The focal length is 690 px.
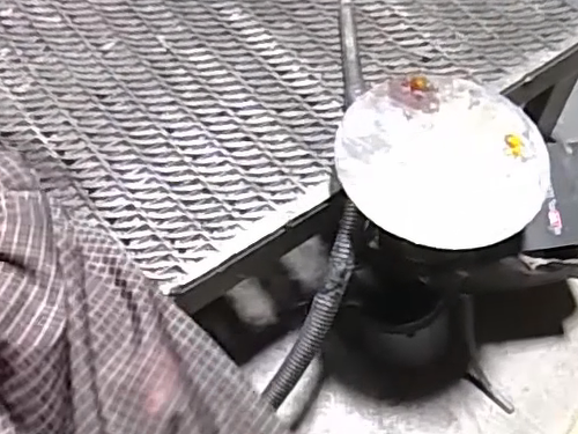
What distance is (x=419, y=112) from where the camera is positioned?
55.7cm

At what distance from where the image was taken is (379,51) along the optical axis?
0.659m

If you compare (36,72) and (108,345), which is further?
(36,72)

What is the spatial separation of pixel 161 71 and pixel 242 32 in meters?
0.087

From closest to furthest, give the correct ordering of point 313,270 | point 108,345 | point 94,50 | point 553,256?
point 108,345
point 553,256
point 94,50
point 313,270

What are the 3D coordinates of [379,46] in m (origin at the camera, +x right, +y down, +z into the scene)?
(0.087, -0.162, 0.662)

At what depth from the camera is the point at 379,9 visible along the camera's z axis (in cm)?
68.3

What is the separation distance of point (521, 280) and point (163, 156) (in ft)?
1.153

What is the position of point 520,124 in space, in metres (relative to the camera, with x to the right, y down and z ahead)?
(0.187, -0.074, 0.547)

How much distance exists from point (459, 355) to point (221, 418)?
480 millimetres

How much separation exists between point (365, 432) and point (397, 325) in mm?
112

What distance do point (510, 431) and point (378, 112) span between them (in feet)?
1.102

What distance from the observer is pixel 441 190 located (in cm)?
51.7

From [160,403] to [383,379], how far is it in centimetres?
49.3

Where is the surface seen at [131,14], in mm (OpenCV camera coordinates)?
(-151, -194, 686)

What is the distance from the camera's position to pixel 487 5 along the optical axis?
26.86 inches

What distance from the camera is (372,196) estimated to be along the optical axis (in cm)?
51.7

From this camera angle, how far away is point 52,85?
63.8cm

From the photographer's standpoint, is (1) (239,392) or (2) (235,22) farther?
(2) (235,22)

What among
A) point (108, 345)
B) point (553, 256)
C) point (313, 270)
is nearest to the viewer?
point (108, 345)

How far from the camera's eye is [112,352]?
0.228 m

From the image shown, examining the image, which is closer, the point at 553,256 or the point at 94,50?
the point at 553,256

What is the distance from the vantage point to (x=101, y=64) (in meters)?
0.652
